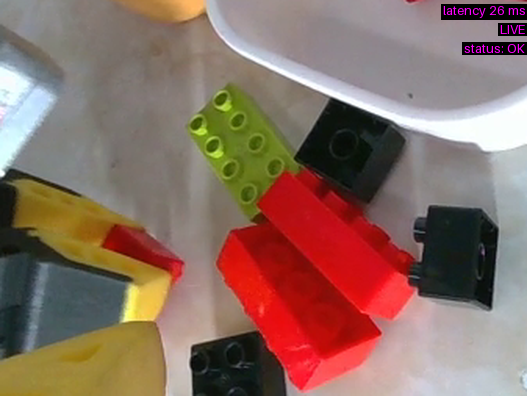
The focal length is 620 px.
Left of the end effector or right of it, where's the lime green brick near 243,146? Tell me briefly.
left
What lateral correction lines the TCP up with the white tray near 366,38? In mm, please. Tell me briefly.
8 mm right to line up with the white tray near 366,38.
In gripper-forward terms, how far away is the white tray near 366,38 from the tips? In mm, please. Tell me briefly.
Around 206 mm forward.
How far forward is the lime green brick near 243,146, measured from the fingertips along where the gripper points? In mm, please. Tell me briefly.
About 173 mm.
